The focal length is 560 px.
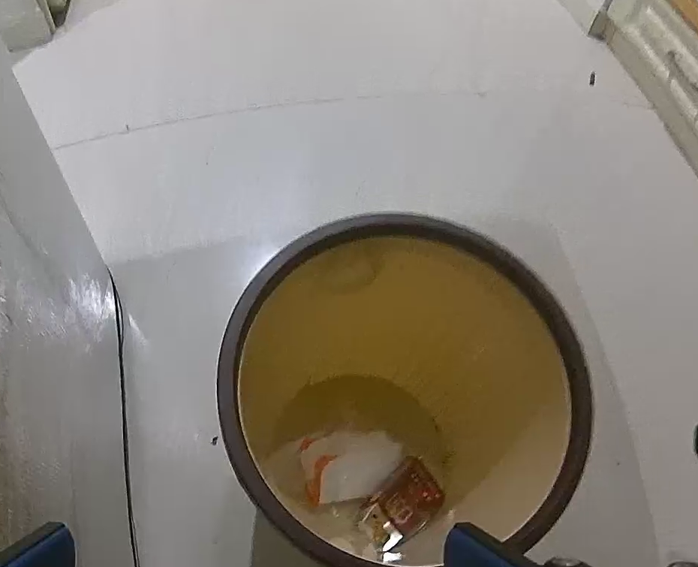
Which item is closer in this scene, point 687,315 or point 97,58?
point 687,315

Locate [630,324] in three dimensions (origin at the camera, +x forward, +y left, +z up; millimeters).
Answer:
(720, -398, -38)

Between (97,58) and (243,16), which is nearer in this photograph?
(97,58)

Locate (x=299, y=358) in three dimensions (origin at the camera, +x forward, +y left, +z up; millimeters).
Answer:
(506, 45, -68)

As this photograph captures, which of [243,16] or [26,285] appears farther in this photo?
[243,16]

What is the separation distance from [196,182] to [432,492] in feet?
1.599

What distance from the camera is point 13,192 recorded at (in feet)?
0.897

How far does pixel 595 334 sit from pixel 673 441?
0.598ft

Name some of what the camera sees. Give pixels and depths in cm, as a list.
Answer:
- round trash bin (580, 376): 36.7 cm
- small red packet (411, 496): 54.1 cm

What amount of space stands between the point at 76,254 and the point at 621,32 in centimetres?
111.4

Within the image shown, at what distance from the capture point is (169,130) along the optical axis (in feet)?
2.515

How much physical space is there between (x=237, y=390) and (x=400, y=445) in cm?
29.9

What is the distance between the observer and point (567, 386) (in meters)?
0.374

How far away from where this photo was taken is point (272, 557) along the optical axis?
51.4cm

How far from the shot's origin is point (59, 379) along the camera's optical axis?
323mm

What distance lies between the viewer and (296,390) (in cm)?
57.7

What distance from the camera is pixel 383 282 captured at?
0.458m

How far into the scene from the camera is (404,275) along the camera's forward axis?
449 mm
